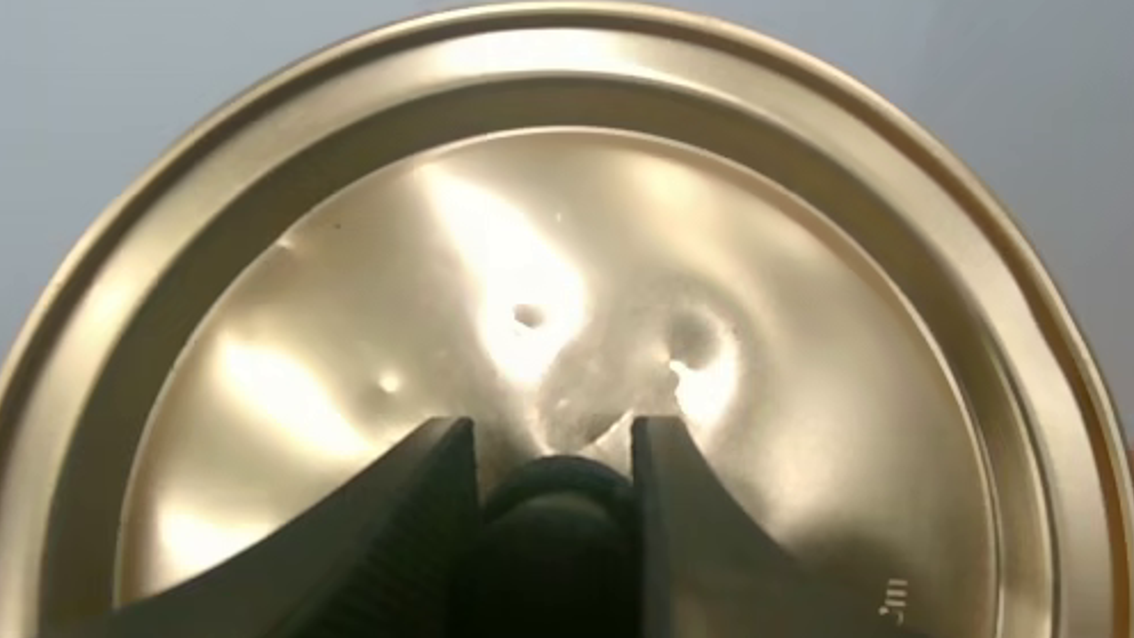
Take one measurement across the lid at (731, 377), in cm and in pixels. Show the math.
Actual span ≈ 16.0 cm
Opposite edges: (34, 310), (1111, 414)
Span in pixels = sqrt((1111 - 34)^2 + (414 - 310)^2) = 1082 px
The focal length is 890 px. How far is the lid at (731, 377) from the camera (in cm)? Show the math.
Distance = focal length * actual span / span in pixels = 890 * 16.0 / 1082 = 13.2 cm
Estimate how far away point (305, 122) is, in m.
0.138
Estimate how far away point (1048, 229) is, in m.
0.597
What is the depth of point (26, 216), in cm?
34.6
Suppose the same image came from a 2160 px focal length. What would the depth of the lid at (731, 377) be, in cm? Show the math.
Distance = focal length * actual span / span in pixels = 2160 * 16.0 / 1082 = 31.9 cm
